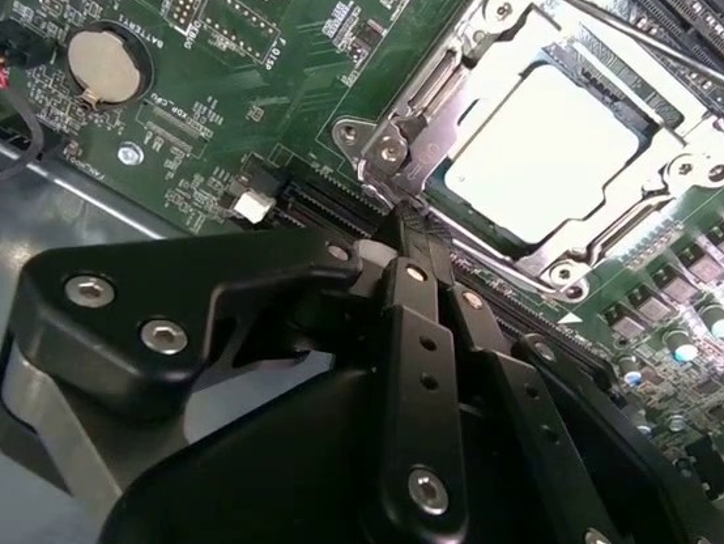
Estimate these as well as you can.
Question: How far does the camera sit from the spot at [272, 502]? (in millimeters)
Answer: Around 61 millimeters.

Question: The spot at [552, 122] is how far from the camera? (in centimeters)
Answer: Around 13.7 centimeters.

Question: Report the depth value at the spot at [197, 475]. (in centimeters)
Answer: Around 6.0 centimeters.

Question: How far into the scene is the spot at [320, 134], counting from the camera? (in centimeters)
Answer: Around 15.4 centimeters.

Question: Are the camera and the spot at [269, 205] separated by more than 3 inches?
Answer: Yes.

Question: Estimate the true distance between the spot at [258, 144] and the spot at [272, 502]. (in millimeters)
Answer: Around 119 millimeters.

